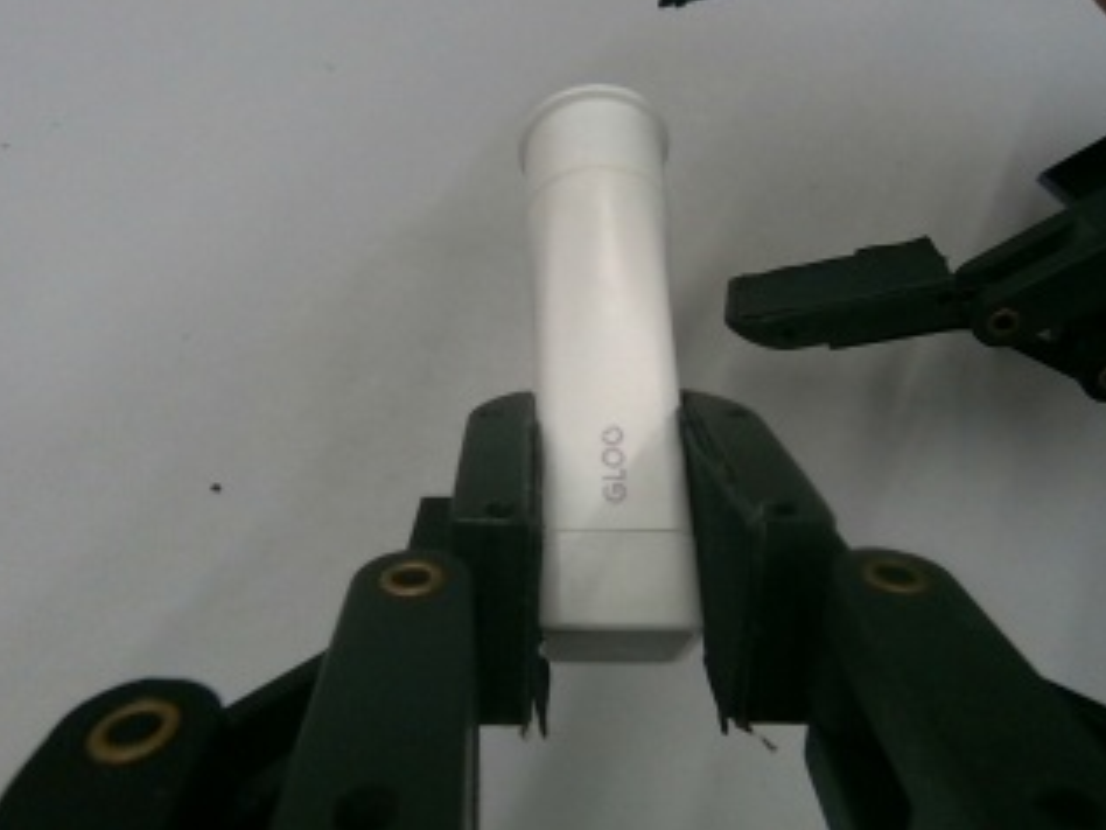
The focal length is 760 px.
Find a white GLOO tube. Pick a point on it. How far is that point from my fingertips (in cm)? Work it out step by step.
Where the fingertips would meet: pixel (593, 464), depth ≈ 11.4 cm
White GLOO tube: pixel (617, 597), depth ≈ 8.1 cm
Ahead = object depth - fingertip depth = 8.1 - 11.4 = -3.3 cm
Right of the fingertips ≈ 0.0 cm
Down from the fingertips ≈ 1.2 cm
Distance = sqrt(ahead^2 + right^2 + down^2) = sqrt((-3.3)^2 + 0.0^2 + 1.2^2) = 3.5 cm
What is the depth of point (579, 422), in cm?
8.8
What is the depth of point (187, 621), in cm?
15.0
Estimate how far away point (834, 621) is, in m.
0.07
